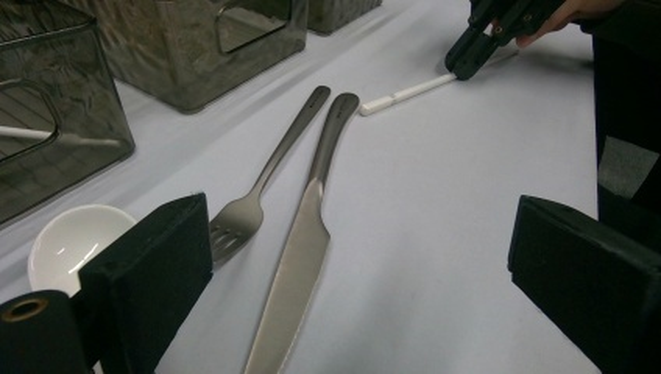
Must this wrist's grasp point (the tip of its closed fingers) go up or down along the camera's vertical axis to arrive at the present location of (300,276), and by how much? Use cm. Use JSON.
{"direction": "down", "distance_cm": 3.5}

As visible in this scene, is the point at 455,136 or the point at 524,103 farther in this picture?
the point at 524,103

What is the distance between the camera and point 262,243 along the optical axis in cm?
17.3

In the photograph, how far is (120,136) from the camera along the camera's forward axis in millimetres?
191

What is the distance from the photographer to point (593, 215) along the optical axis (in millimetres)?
214

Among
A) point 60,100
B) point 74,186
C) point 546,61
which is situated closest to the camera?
point 60,100

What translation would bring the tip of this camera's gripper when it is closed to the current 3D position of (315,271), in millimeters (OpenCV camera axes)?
(-17, 34, 50)

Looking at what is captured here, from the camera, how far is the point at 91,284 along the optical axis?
57mm

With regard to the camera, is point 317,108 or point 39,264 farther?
point 317,108

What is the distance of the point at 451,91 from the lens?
0.304 m

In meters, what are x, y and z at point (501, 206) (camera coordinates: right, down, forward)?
(0.107, 0.012, 0.211)

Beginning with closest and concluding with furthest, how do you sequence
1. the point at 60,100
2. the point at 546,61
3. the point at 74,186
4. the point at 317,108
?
the point at 60,100 < the point at 74,186 < the point at 317,108 < the point at 546,61

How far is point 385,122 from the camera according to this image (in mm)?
259

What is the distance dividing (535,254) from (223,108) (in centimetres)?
22.3

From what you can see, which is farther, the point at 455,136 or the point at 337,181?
the point at 455,136

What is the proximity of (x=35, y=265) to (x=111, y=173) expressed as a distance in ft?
0.237

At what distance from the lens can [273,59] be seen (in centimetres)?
28.7

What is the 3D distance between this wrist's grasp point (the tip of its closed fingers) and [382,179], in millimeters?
105

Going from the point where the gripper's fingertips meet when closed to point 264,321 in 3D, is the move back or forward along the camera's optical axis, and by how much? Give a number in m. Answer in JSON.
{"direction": "forward", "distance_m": 0.032}

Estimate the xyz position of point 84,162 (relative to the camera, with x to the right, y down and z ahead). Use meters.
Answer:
(-0.132, -0.013, 0.180)

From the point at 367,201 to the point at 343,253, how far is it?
0.039 m

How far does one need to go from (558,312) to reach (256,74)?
0.262 meters

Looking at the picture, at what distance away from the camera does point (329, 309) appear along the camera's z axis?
15.3 centimetres

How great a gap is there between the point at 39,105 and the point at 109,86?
0.087 meters

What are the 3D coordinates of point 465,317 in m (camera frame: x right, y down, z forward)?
(0.063, 0.061, 0.158)

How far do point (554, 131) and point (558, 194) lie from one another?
79 millimetres

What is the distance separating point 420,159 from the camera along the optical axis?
9.19 inches
